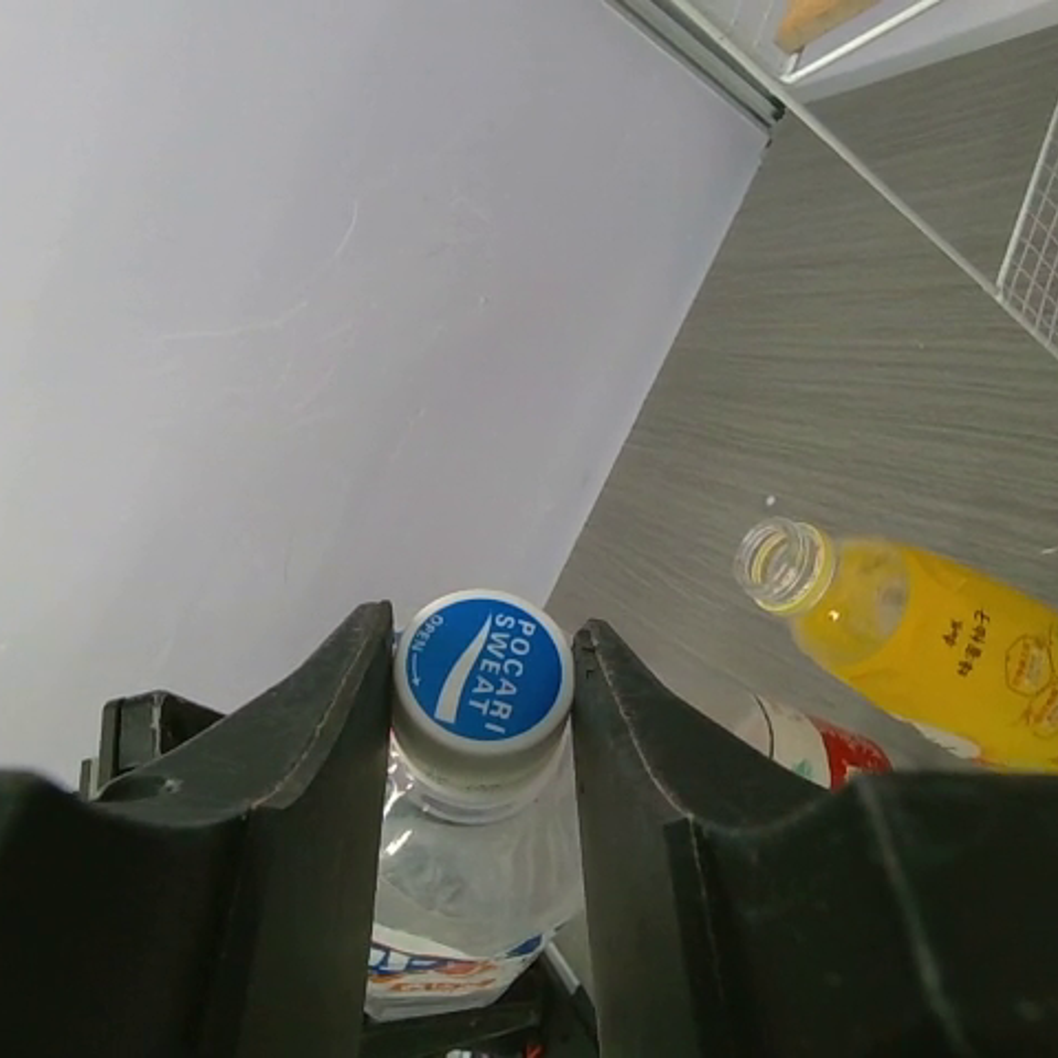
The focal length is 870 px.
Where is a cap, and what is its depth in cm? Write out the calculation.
Location: (483, 662)
Edges: (483, 591), (483, 801)
Apparent size = 801 - 591 = 210 px
True size ≈ 3.3 cm
Distance from the camera = focal length · true size / apparent size = 870 · 3.3 / 210 = 13.7 cm
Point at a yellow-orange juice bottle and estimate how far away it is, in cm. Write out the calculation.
Location: (953, 651)
Edges: (927, 732), (1004, 585)
Apparent size = √((1004 - 927)² + (732 - 585)²) = 166 px
True size ≈ 5.8 cm
Distance from the camera = focal length · true size / apparent size = 870 · 5.8 / 166 = 30.4 cm
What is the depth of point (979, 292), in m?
0.52
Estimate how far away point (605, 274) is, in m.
0.82
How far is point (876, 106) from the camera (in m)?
0.67
